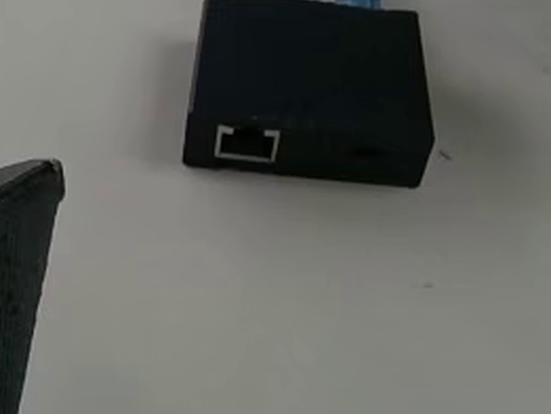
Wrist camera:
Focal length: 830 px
The small black box — how wide is it in reality? Roughly is fine.
5 cm
